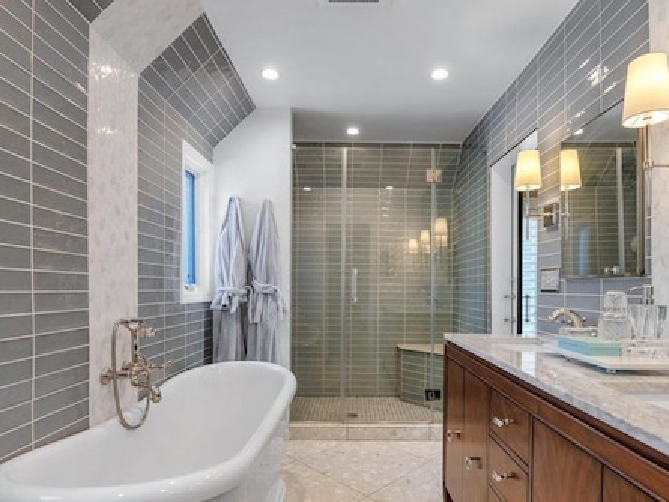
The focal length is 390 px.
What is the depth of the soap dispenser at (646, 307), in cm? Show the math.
Endpoints: (648, 283), (648, 339)
Actual span ≈ 18.7 cm
Span in the image = 339 − 283 = 56 px
Distance from the camera = focal length × actual span ÷ span in the image = 390 × 18.7 ÷ 56 = 130.2 cm
